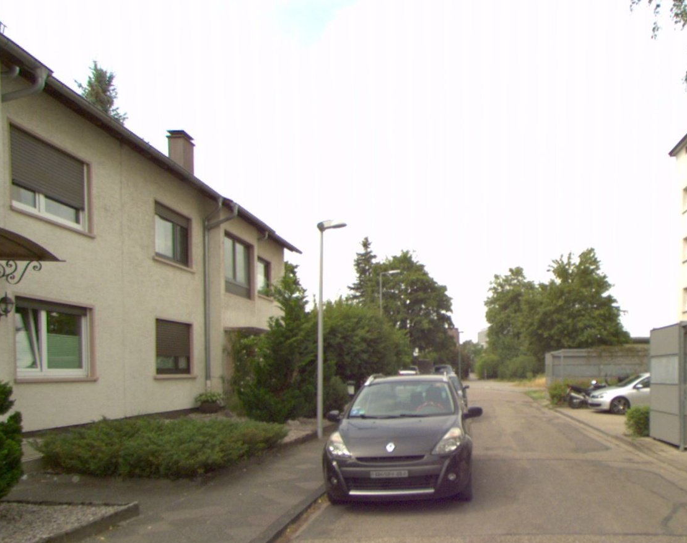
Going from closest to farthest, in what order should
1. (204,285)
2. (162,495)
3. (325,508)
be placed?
(325,508), (162,495), (204,285)

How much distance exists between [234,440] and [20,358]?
450 centimetres

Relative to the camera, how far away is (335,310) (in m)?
26.2

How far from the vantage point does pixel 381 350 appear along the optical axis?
25.7 meters

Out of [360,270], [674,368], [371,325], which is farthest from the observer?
[360,270]

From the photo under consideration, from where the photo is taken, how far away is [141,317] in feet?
45.0

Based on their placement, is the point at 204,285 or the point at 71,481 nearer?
the point at 71,481

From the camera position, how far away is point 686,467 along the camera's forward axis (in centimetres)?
801

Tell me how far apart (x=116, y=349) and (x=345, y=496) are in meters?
8.38

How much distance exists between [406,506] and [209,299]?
1193 centimetres

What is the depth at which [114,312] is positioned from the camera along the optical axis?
12.8 m

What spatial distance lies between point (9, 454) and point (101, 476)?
1.94 meters

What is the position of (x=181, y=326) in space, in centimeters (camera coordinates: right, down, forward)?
(-388, 149, 1526)

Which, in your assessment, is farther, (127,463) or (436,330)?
(436,330)

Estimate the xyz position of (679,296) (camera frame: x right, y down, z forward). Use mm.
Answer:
(19189, 1173, 29440)

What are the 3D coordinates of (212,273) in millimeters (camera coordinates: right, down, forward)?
(-3358, 194, 16755)

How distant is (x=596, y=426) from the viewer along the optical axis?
1478 cm

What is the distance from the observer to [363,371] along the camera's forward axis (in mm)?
25366

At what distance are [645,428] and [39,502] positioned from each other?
34.3 feet

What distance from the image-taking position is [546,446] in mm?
11042

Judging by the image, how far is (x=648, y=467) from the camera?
8.42 meters

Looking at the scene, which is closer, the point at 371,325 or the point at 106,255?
the point at 106,255

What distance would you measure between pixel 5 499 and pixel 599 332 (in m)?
26.9
